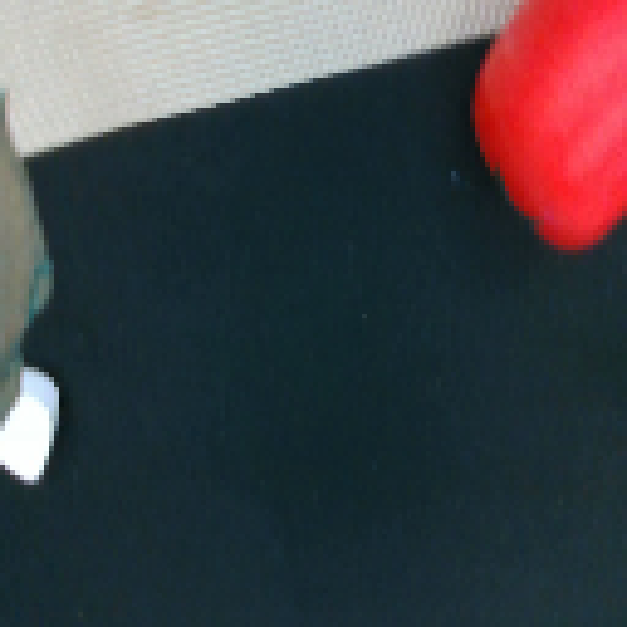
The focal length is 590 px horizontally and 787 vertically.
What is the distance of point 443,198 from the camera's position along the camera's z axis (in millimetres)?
196

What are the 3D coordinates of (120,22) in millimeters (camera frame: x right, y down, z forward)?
(-57, -66, 179)

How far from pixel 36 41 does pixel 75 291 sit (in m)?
0.06

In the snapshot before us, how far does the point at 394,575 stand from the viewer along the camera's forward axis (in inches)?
9.79

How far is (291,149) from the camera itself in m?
0.19

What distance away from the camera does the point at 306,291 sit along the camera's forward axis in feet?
0.68

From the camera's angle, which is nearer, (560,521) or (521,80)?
(521,80)

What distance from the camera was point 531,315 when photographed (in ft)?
0.69

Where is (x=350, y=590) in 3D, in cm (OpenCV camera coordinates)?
(1.6, 8.5, 25.2)

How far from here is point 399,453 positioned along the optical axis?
0.751 ft

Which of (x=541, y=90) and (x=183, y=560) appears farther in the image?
(x=183, y=560)

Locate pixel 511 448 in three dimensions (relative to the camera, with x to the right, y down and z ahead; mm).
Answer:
(76, 37, 228)

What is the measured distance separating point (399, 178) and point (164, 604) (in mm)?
167

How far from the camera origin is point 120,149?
0.19 metres

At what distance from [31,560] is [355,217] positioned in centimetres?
17.2

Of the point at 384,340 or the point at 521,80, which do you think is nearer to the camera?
the point at 521,80

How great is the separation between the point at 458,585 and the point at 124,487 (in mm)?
139

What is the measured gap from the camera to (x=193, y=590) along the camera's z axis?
0.25m

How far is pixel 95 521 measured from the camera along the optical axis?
0.24 m

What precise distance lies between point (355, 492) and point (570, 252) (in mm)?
103
